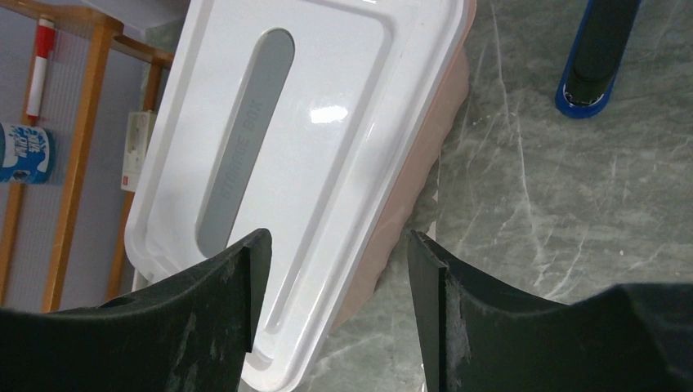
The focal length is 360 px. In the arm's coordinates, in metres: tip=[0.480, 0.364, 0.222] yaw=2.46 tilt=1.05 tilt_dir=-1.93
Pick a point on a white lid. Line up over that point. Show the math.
White lid: pixel (371, 49)
Where the gripper would land: (455, 232)
Gap right in the image: about -0.005 m
Gap up in the image: about 0.105 m
Image right, in the arm's axes = (cos(yaw), sin(yaw)) = (cos(2.46), sin(2.46)) = (-0.777, 0.630)
Image up, in the arm's axes = (-sin(yaw), cos(yaw)) = (-0.630, -0.777)
Move = gap right * image right + gap up * image up = -0.005 * (-0.777, 0.630) + 0.105 * (-0.630, -0.777) = (-0.062, -0.085) m
Goal = tip + move = (0.480, 0.364) + (-0.062, -0.085) = (0.418, 0.279) m
Distance to move = sqrt((-0.062)^2 + (-0.085)^2) = 0.105 m
Already lined up (within 0.02 m)? 0.105 >= 0.02, so no
